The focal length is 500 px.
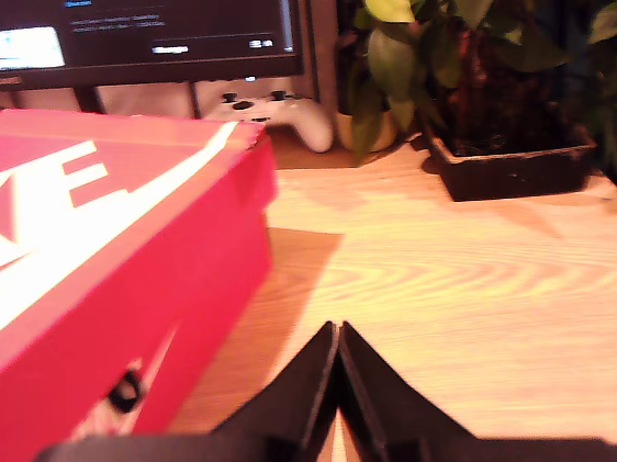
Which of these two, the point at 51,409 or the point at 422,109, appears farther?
the point at 422,109

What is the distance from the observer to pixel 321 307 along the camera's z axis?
34.0 centimetres

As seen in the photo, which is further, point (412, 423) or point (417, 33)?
point (417, 33)

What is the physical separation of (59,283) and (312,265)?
0.206 m

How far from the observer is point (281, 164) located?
0.547 m

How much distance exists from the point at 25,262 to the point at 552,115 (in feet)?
1.509

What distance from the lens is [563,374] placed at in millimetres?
271

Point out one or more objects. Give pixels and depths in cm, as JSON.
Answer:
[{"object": "dark potted plant", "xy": [488, 87], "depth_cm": 45.4}, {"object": "white game controller", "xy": [280, 113], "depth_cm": 56.8}]

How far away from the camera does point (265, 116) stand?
571 mm

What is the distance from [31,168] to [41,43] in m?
0.216

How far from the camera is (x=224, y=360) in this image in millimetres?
308

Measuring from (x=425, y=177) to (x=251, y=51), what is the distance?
0.199 metres

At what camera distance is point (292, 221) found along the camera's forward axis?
0.442m

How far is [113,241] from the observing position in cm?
22.7

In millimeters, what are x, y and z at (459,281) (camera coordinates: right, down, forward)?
(106, 35, 346)

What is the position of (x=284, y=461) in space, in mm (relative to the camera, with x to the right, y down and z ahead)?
(-3, 29, 64)

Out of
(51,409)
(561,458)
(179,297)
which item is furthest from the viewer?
(179,297)

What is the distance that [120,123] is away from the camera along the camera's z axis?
348 millimetres
